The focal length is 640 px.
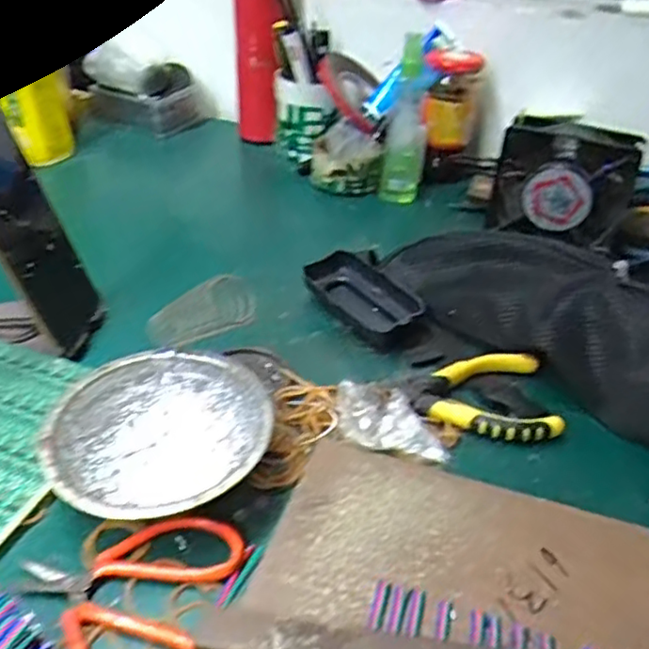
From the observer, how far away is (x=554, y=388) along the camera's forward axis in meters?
0.46

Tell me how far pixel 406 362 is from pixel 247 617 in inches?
8.80

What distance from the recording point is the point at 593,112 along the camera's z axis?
31.27 inches

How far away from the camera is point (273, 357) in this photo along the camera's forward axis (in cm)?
47.4

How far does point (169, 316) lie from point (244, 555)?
0.15 meters

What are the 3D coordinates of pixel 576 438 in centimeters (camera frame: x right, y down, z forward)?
(16.7, 7.6, 42.7)

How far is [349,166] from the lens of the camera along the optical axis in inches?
26.90

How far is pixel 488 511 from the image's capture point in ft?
1.21

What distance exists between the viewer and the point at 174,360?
42.0cm

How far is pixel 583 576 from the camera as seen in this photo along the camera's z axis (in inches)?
13.38

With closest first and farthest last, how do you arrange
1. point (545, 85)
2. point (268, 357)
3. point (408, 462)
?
1. point (408, 462)
2. point (268, 357)
3. point (545, 85)

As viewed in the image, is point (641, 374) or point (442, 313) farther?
point (442, 313)

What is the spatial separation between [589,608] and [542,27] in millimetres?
614

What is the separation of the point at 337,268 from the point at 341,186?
16.9 cm

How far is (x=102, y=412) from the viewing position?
1.321 feet

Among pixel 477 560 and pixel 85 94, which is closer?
pixel 477 560

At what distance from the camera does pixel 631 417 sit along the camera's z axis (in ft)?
1.39

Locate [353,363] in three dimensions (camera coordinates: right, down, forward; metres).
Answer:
(0.022, 0.029, 0.483)

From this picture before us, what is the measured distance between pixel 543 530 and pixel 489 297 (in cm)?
18.3

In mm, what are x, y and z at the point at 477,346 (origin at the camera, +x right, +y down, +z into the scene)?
(118, 17, 496)

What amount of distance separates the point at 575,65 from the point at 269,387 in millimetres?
548

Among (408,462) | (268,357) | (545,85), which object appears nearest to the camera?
(408,462)

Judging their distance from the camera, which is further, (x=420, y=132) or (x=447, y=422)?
(x=420, y=132)
